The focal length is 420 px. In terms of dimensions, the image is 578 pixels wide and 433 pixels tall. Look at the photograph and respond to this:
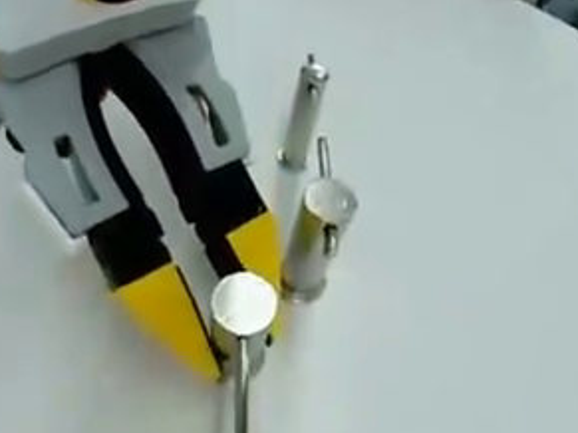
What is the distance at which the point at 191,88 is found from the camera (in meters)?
0.148

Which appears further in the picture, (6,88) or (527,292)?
(527,292)

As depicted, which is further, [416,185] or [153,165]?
[416,185]

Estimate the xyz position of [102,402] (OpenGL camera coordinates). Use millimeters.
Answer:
(-77, -76, -149)

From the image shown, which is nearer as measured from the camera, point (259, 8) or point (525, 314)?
point (525, 314)

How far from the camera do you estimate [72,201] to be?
119 mm

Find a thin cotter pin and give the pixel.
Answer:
(241, 402)

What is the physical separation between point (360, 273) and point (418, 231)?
0.047 m

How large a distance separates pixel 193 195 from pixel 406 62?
254 millimetres

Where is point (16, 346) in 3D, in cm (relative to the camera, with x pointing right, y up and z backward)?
(-12.2, -5.5, -15.4)

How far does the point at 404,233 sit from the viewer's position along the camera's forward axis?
225mm

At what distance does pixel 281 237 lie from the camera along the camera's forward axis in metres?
0.209

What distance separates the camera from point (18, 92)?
114mm

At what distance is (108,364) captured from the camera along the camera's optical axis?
0.159 metres

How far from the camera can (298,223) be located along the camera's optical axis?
0.507 ft

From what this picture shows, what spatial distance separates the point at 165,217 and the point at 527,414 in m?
0.215

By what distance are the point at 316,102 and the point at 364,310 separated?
10.1 centimetres

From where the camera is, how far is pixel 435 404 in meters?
0.174
